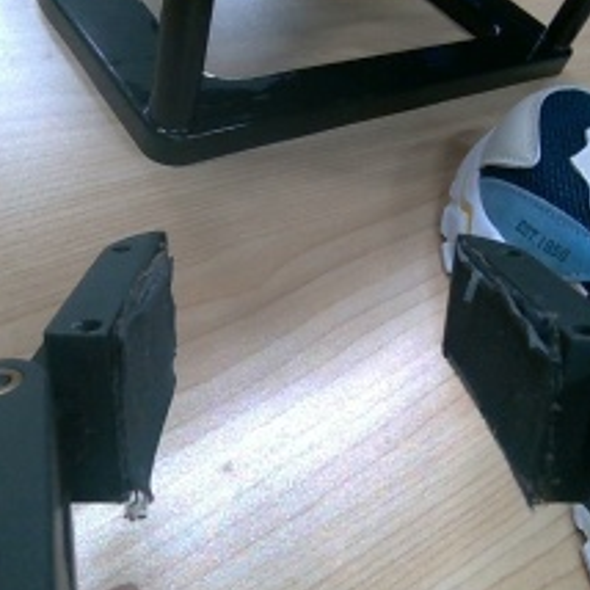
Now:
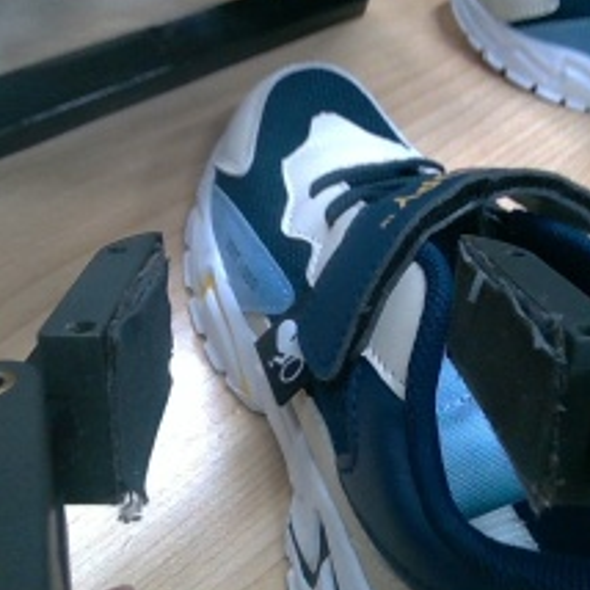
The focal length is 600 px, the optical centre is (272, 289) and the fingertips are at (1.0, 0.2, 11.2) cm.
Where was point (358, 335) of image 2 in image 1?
out of view
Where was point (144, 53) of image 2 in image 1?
[391, 74]
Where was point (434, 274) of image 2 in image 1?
out of view
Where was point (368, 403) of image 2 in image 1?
out of view
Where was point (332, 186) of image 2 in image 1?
out of view
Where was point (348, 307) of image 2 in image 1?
out of view
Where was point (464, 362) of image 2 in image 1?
out of view
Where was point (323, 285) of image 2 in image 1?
out of view
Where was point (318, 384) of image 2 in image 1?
out of view
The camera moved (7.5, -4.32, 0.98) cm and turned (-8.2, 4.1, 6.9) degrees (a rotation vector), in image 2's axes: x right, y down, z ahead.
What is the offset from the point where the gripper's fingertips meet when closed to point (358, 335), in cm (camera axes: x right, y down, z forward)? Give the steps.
Match in image 1: out of view, so can't triangulate
Depth ≈ 12.4 cm
Right of the camera = (x - centre x) × depth / focal length = (358 - 272) × 12.4 / 600 = 1.8 cm
Down from the camera = (y - centre y) × depth / focal length = (335 - 289) × 12.4 / 600 = 1.0 cm
From the fingertips = (right, down, depth) - fingertips = (1.8, 1.0, 12.4) - (1.0, 0.2, 11.2) = (0.8, 0.8, 1.2) cm
Between the fingers? maybe
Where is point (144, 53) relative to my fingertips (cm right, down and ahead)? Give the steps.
Match in image 1: (391, 74)
Lens distortion: small
Without the rotation = (391, 74) rotated by (8.2, -4.1, -6.9) degrees = (320, -37)
Shift in x = 320 - 144 = 176 px
Pixels from centre = 320 - 272 = 48 px
Depth = (focal length × move right - pixels from centre × move ahead) / shift = (600 × 7.5 - 48 × 0.98) / 176 = (4500 - 47.04) / 176 = 4452.96 / 176 = 25.3 cm
Right of the camera = (x - centre x) × depth / focal length = (144 - 272) × 25.3 / 600 = -5.4 cm
Down from the camera = (y - centre y) × depth / focal length = (53 - 289) × 25.3 / 600 = -10.0 cm
From the fingertips = (right, down, depth) - fingertips = (-5.4, -10.0, 25.3) - (1.0, 0.2, 11.2) = (-6.4, -10.2, 14.1) cm
Between the fingers? no
